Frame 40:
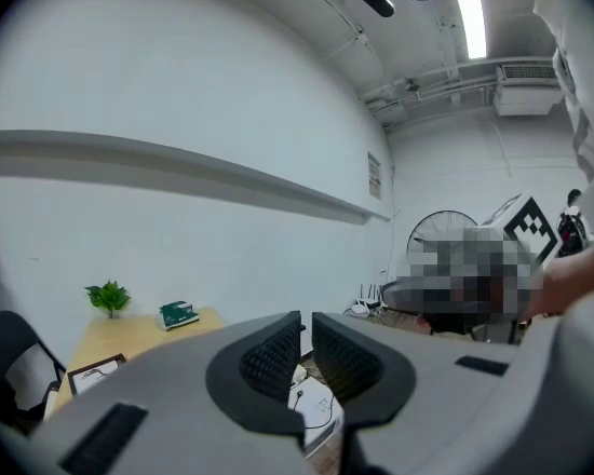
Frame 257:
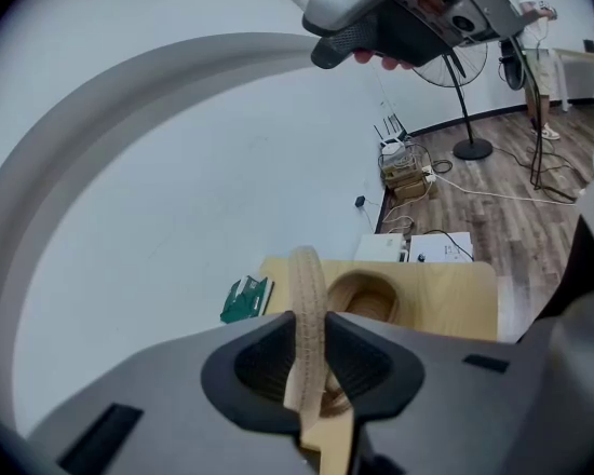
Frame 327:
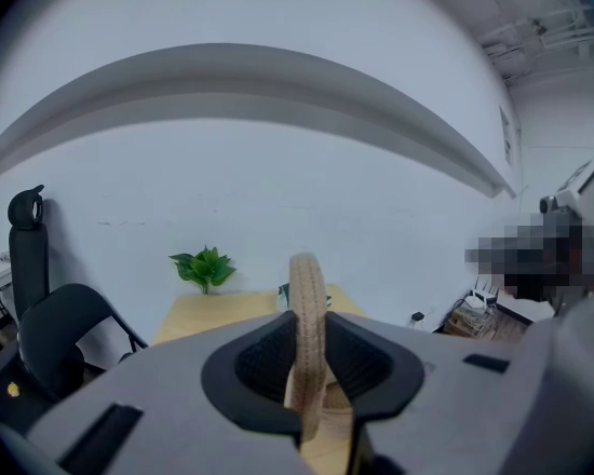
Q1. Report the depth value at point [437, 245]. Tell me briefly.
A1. From the lens, point [437, 245] is about 2.6 ft away.

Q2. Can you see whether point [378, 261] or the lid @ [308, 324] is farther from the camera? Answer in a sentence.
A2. When point [378, 261] and the lid @ [308, 324] are compared by camera distance, the farther is point [378, 261].

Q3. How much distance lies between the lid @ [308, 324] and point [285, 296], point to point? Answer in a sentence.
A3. The lid @ [308, 324] and point [285, 296] sit about 1.2 ft from each other.

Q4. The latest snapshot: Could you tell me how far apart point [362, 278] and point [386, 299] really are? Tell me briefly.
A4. Point [362, 278] and point [386, 299] sit about 0.8 ft from each other.

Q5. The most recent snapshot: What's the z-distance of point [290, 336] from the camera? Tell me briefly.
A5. The camera is separated from point [290, 336] by 0.3 ft.

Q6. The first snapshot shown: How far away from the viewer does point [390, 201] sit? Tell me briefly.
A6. Point [390, 201] sits 7.6 ft from the camera.

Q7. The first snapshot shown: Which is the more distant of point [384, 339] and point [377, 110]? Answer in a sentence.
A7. Seen from the camera, of point [384, 339] and point [377, 110] the further one is point [377, 110].

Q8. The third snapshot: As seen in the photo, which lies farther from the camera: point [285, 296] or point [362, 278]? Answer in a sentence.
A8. Of point [285, 296] and point [362, 278], the more remote from the camera is point [362, 278].

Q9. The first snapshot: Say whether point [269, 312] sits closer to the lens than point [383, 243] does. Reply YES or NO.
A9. YES

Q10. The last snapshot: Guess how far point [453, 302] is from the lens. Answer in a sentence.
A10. From where the picture was taken, point [453, 302] is about 3.5 ft away.

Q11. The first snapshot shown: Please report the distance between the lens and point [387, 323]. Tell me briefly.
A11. The photo places point [387, 323] at a depth of 5.6 ft.

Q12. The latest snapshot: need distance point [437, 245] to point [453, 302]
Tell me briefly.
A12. The Euclidean distance from point [437, 245] to point [453, 302] measures 2.6 ft.

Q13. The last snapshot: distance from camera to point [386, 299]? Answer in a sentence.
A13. The estimated depth of point [386, 299] from the camera is 2.6 ft.

